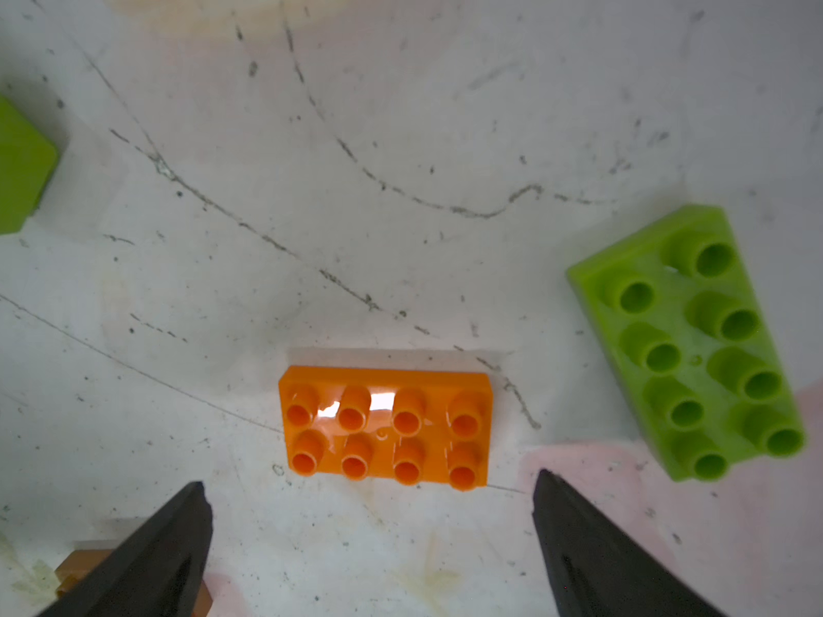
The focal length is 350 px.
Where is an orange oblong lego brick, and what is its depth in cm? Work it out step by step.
Location: (403, 425)
Edge pixels: (382, 477), (386, 370)
Size in pixels = sqrt((386 - 382)^2 + (477 - 370)^2) = 107 px
Real size: about 3.3 cm
Distance = focal length * real size / size in pixels = 350 * 3.3 / 107 = 10.8 cm
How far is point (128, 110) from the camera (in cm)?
9.9
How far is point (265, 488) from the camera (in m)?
0.133
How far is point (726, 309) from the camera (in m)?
0.077
